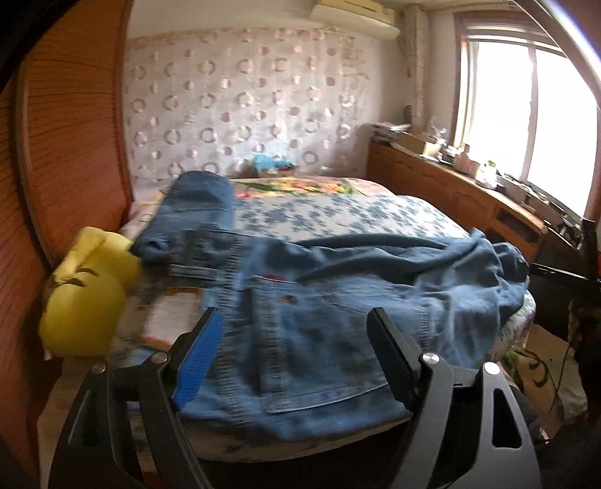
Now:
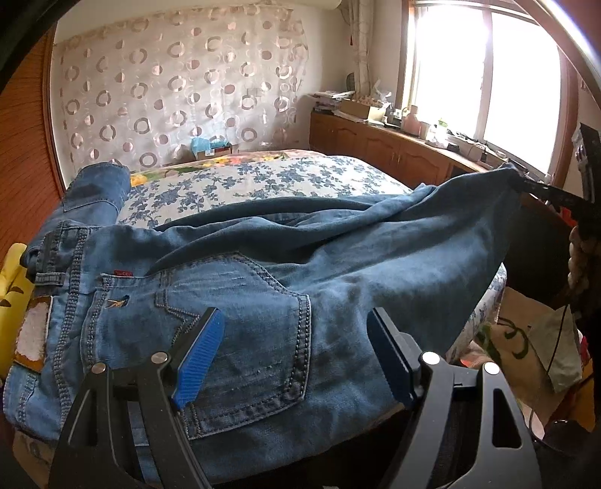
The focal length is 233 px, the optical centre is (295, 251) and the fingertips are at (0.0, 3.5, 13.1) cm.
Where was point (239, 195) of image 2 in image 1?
[341, 225]
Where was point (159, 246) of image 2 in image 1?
[308, 260]
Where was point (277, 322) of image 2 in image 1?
[410, 317]
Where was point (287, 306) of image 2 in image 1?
[414, 310]
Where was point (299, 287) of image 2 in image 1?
[412, 300]
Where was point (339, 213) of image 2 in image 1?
[424, 250]
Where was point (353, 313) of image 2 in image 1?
[448, 317]
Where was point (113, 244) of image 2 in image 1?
[266, 252]
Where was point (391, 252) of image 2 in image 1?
[460, 282]
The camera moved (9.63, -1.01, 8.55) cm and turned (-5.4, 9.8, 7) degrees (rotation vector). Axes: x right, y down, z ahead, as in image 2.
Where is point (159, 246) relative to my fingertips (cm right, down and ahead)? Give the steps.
In image 1: (308, 260)
Lens distortion: too large to triangulate
Depth ~ 19.4 cm
Right of the camera ~ -12.9 cm
Down from the camera ~ -0.5 cm
From the fingertips = (right, down, depth) - fingertips = (-12.9, -0.5, 19.4) - (0.0, 3.5, 13.1) = (-12.9, -4.0, 6.3) cm
Would closing now pinch that exact spot? no
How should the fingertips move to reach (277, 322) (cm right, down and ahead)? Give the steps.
In image 1: (410, 317)
Lens distortion: too large to triangulate
Depth ~ 14.3 cm
Right of the camera = (x - centre x) * depth / focal length = (277 - 295) * 14.3 / 233 = -1.1 cm
Down from the camera = (y - centre y) * depth / focal length = (322 - 251) * 14.3 / 233 = 4.4 cm
From the fingertips = (right, down, depth) - fingertips = (-1.1, 4.4, 14.3) - (0.0, 3.5, 13.1) = (-1.1, 0.9, 1.2) cm
Would closing now pinch that exact spot? maybe
